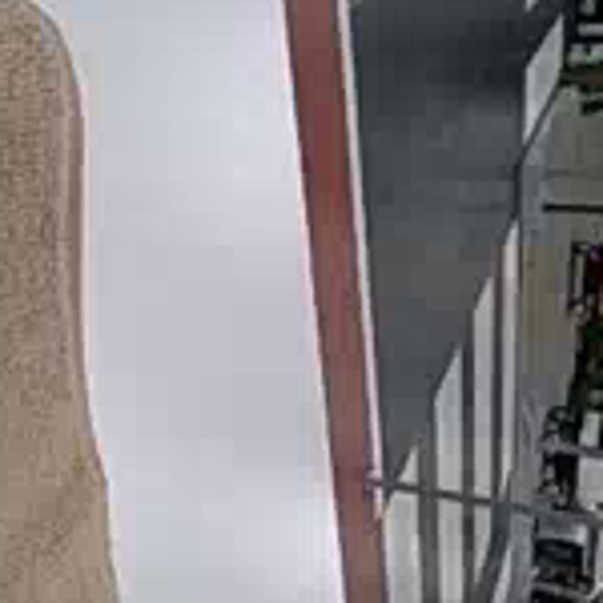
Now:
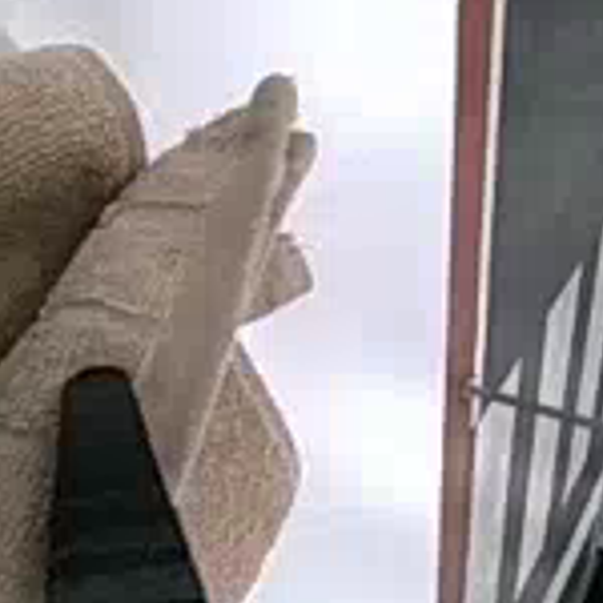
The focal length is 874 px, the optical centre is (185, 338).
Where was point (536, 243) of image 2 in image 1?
[414, 333]
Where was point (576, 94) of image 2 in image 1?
[431, 193]
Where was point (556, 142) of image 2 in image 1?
[420, 239]
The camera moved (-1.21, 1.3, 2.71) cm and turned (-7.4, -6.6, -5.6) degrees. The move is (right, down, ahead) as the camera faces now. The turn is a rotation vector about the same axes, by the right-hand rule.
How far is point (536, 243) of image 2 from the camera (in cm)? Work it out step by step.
Match in image 1: (414, 333)
Lens distortion: small
Corrected for the turn = (414, 333) rotated by (7.4, 6.6, 5.6) degrees = (533, 246)
Disparity in x = 533 - 536 = -3 px, too small to triangulate
Depth by eye ≈ 352.6 cm
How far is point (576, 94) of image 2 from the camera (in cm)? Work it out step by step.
Match in image 1: (431, 193)
Lens distortion: small
Corrected for the turn = (431, 193) rotated by (7.4, 6.6, 5.6) degrees = (573, 97)
Disparity in x = 573 - 576 = -3 px, too small to triangulate
Depth by eye ≈ 343.8 cm
